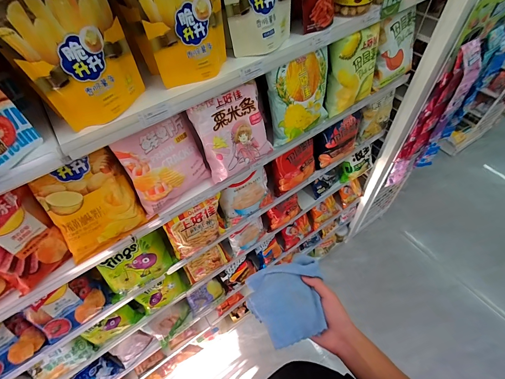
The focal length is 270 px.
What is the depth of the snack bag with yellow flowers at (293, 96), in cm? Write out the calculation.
Edge pixels: (326, 46), (275, 146)
Actual size ~ 25.5 cm
Size in the image = sqrt((326 - 275)**2 + (146 - 46)**2) = 112 px
Distance = focal length * actual size / size in the image = 270 * 25.5 / 112 = 61.5 cm
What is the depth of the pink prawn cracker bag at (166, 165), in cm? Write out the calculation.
Edge pixels: (129, 135), (168, 206)
Actual size ~ 16.6 cm
Size in the image = sqrt((168 - 129)**2 + (206 - 135)**2) = 81 px
Distance = focal length * actual size / size in the image = 270 * 16.6 / 81 = 55.3 cm
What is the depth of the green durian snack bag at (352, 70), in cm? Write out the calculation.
Edge pixels: (379, 22), (329, 117)
Actual size ~ 26.8 cm
Size in the image = sqrt((379 - 329)**2 + (117 - 22)**2) = 107 px
Distance = focal length * actual size / size in the image = 270 * 26.8 / 107 = 67.6 cm
